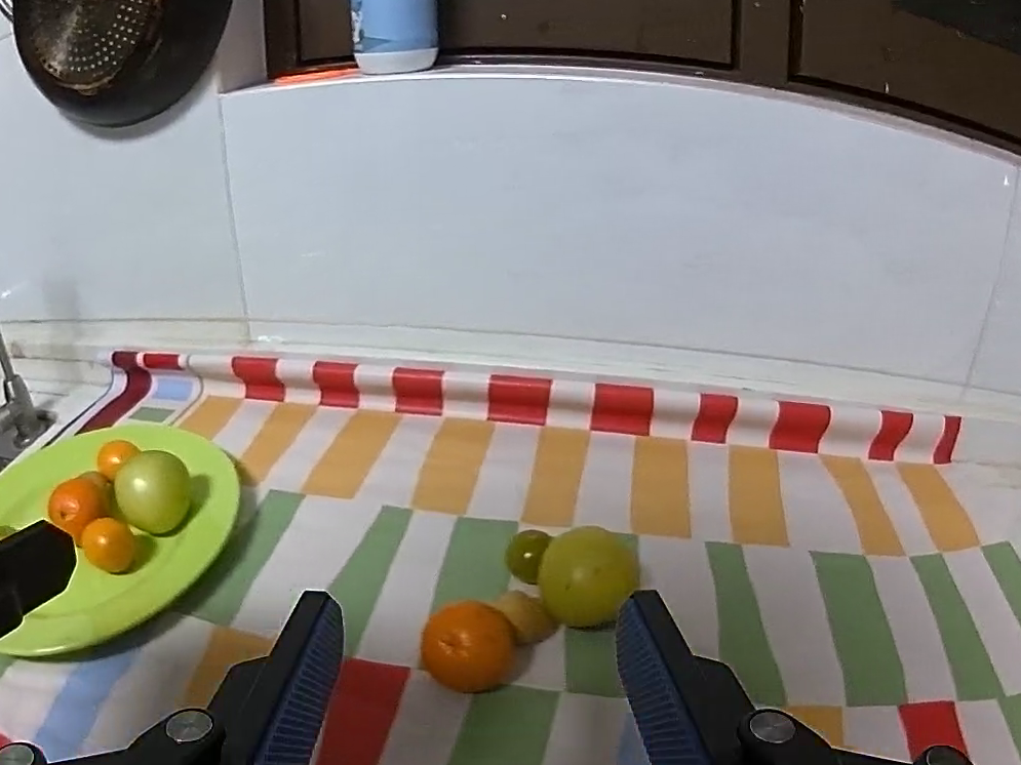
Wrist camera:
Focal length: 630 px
I'd like to know the width of the orange at pixel (467, 647).
Answer: 4.0cm
Camera distance of the orange at pixel (467, 647)?
Answer: 25.8cm
